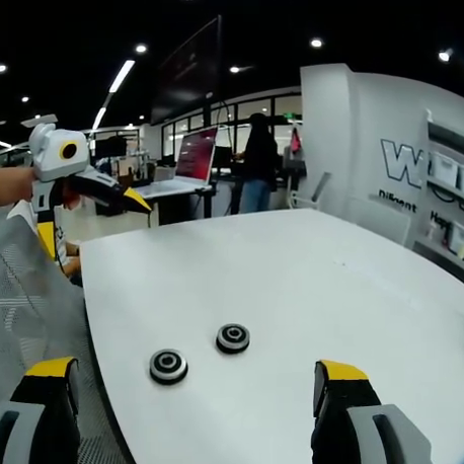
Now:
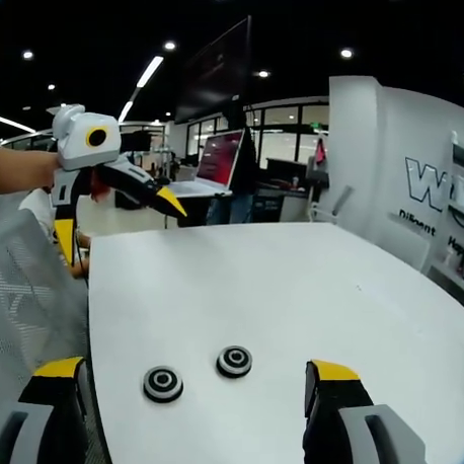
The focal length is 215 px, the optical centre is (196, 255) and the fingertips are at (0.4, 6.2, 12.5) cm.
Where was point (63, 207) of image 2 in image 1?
[43, 212]
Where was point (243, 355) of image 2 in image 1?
[241, 331]
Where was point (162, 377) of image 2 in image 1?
[167, 359]
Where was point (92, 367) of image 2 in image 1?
[96, 359]
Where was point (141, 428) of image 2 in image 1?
[151, 410]
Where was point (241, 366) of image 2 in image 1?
[240, 341]
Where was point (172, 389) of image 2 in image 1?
[177, 370]
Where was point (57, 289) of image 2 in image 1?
[53, 289]
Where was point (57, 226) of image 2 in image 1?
[40, 229]
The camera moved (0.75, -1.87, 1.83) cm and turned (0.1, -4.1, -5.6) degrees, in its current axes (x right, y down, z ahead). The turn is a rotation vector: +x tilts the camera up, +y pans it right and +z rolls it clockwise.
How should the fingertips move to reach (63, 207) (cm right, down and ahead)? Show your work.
Same point in image 1: (43, 212)
Lens distortion: too large to triangulate
Depth ≈ 20.6 cm
Right of the camera ≈ -15.1 cm
Down from the camera ≈ -5.5 cm
Offset = (right, down, depth) − fingertips = (-15.1, -5.5, 20.6) − (0.4, 6.2, 12.5) = (-15.5, -11.7, 8.1) cm
Between the fingers? no
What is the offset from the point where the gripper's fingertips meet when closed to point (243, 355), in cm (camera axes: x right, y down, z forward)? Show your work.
Same point in image 1: (241, 331)
Lens distortion: too large to triangulate
Depth ≈ 24.2 cm
Right of the camera ≈ 5.8 cm
Down from the camera ≈ 12.3 cm
Offset = (right, down, depth) − fingertips = (5.8, 12.3, 24.2) − (0.4, 6.2, 12.5) = (5.4, 6.1, 11.7) cm
Between the fingers? no
